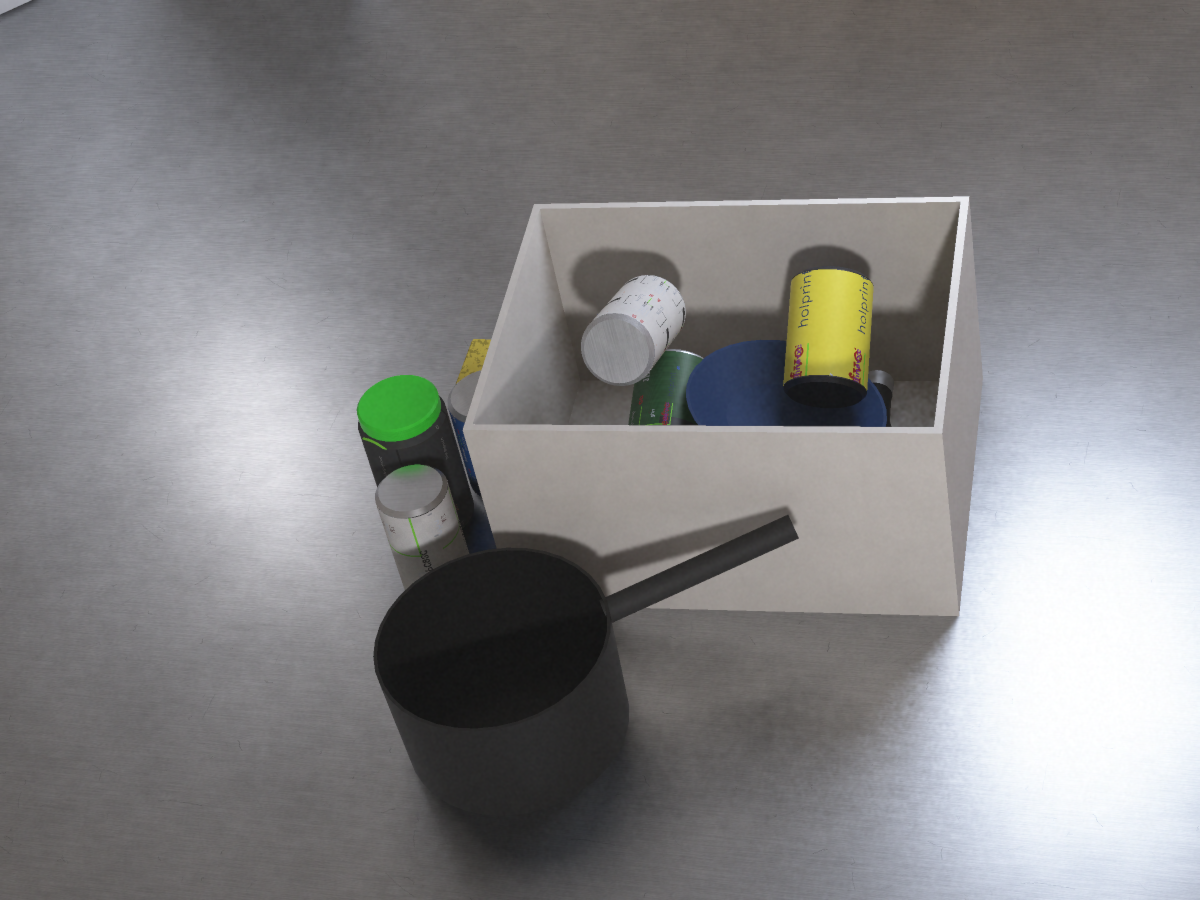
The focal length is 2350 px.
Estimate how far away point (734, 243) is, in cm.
215.7
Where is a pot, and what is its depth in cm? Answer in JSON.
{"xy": [518, 665], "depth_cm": 206.1}
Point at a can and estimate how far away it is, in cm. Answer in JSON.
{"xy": [633, 330], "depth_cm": 201.1}
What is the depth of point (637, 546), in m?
2.034
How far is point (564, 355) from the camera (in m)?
2.259
